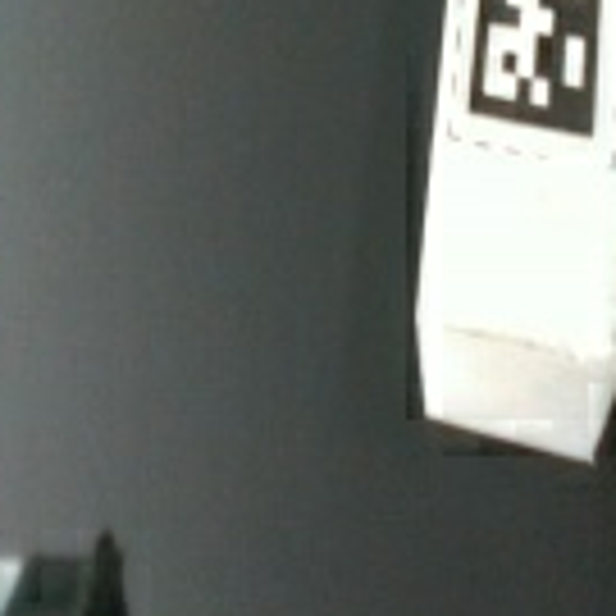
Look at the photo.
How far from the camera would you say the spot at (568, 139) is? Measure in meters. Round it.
0.11
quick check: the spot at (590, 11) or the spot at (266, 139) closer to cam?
spot at (590, 11)
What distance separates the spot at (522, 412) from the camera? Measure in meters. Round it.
0.12
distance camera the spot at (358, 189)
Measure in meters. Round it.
0.15
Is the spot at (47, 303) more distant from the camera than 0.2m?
No.
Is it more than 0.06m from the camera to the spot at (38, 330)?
Yes.
